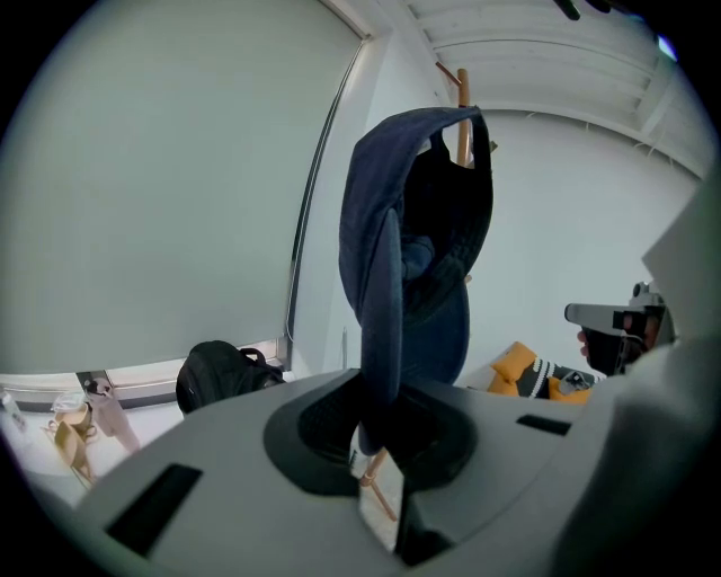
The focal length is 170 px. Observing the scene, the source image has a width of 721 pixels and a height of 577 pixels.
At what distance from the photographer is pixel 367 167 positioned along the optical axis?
9.0cm

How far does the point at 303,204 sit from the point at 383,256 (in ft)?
2.24

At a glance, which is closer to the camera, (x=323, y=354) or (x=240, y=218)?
(x=240, y=218)

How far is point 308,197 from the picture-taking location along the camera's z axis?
0.63 meters

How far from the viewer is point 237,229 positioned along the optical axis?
1.574 ft

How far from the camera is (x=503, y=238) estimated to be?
0.94 metres

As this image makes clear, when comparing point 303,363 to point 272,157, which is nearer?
point 272,157

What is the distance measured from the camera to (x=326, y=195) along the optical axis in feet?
1.94

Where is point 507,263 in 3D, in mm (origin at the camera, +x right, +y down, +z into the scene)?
(994, -177, 937)

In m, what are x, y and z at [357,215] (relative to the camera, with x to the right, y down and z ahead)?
(-0.002, -0.043, 0.094)

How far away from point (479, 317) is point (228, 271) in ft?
4.78

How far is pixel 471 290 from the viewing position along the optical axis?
3.598 ft

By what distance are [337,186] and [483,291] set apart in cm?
113.9

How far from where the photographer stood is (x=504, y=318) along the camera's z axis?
38.27 inches

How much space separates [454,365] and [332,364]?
628mm

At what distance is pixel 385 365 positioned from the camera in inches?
3.22

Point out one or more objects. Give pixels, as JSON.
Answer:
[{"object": "dark blue cap", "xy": [410, 260]}]

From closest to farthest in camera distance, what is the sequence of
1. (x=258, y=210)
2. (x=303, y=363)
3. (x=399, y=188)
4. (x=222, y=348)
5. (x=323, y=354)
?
1. (x=399, y=188)
2. (x=222, y=348)
3. (x=258, y=210)
4. (x=323, y=354)
5. (x=303, y=363)
